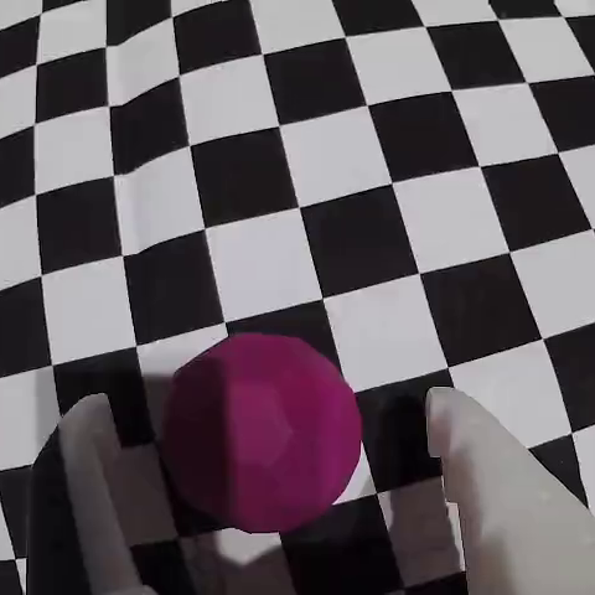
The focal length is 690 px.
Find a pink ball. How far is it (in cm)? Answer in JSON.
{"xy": [264, 428], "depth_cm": 9.7}
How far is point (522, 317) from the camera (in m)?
0.14
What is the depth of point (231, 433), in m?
0.10
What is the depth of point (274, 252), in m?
0.14
